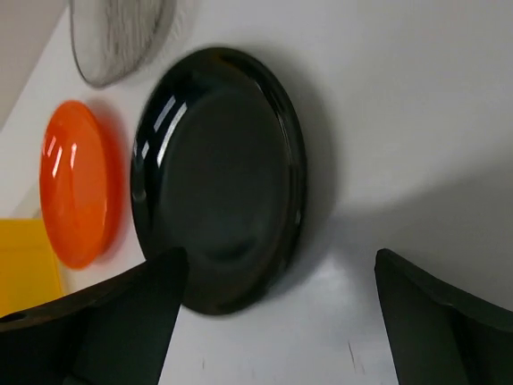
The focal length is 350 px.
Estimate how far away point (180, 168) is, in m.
0.226
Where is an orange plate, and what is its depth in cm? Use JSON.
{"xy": [80, 174], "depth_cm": 32.5}
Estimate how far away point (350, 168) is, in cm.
15.8
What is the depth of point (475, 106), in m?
0.126
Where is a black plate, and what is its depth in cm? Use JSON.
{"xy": [219, 160], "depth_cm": 20.3}
